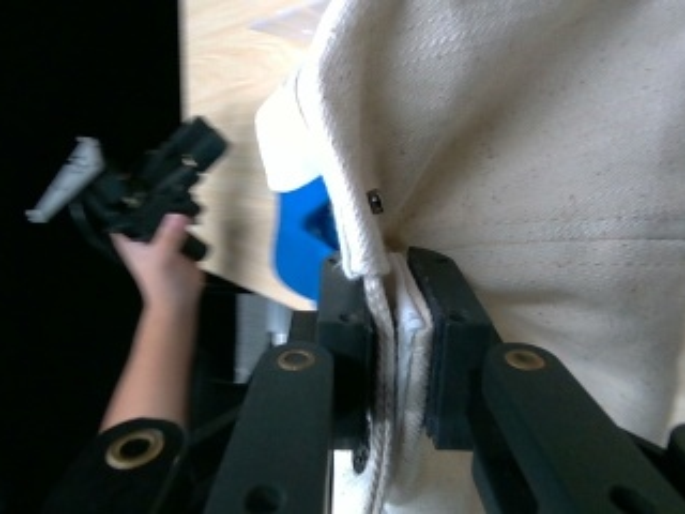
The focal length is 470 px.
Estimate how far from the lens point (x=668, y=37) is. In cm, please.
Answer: 12.8
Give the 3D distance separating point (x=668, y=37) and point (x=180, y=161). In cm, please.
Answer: 43.1
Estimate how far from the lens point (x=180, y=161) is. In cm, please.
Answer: 47.3
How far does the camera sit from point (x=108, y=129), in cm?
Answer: 118.4
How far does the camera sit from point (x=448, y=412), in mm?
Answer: 77
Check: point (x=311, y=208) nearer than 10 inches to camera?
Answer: No.
